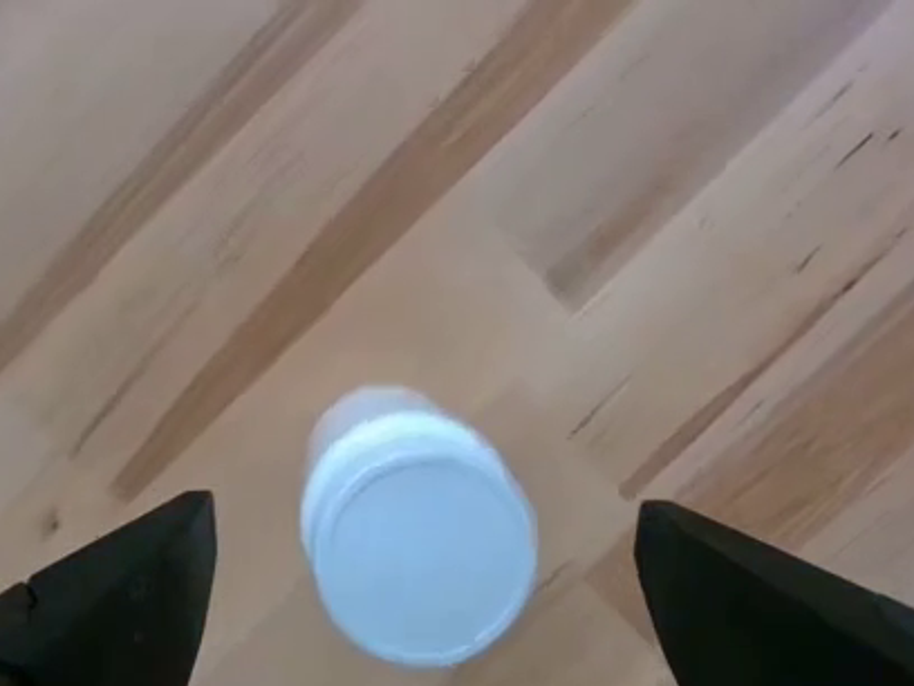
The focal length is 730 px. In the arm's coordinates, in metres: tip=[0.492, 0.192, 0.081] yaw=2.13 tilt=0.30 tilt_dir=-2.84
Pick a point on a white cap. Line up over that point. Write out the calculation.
White cap: pixel (420, 523)
Spot straight below the gripper: (437, 532)
Offset right in the image ≈ -0.003 m
Offset up in the image ≈ 0.002 m
Image right, in the arm's axes = (cos(yaw), sin(yaw)) = (cos(2.13), sin(2.13)) = (-0.531, 0.848)
Image up, in the arm's axes = (-sin(yaw), cos(yaw)) = (-0.848, -0.531)
Move = offset right * image right + offset up * image up = -0.003 * (-0.531, 0.848) + 0.002 * (-0.848, -0.531) = (0.000, -0.004) m
New position = tip + move = (0.492, 0.192) + (0.000, -0.004) = (0.492, 0.188) m
Length of the move = sqrt(0.000^2 + (-0.004)^2) = 0.004 m
Already lined up (within 0.02 m)? 0.004 < 0.02, so yes
